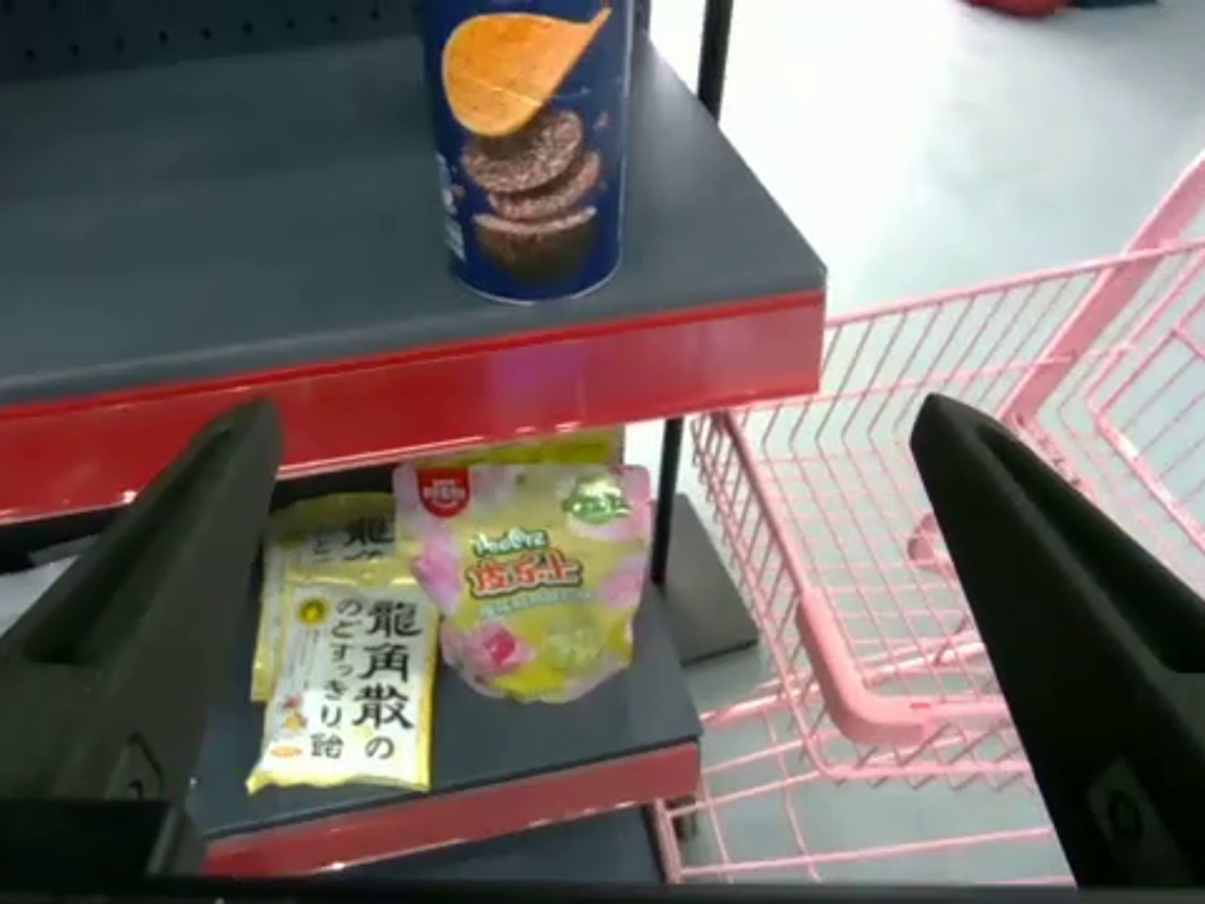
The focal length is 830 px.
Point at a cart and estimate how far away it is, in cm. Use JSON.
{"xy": [1188, 392], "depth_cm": 150.3}
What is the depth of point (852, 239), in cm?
192.4
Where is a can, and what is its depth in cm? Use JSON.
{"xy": [528, 59], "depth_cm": 23.7}
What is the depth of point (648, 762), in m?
0.615
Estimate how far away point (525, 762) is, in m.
0.612
